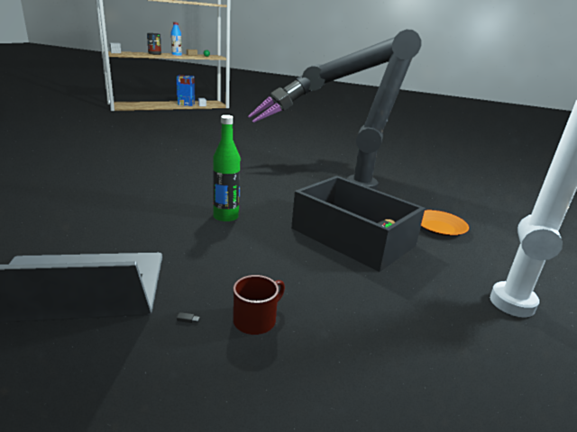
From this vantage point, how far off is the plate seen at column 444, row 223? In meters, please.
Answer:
1.304 m
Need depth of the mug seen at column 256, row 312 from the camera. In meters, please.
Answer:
0.772 m
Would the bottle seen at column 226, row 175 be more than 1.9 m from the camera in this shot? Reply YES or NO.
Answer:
NO
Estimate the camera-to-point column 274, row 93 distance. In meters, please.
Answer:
1.539 m
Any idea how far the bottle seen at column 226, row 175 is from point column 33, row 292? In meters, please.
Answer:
0.577 m
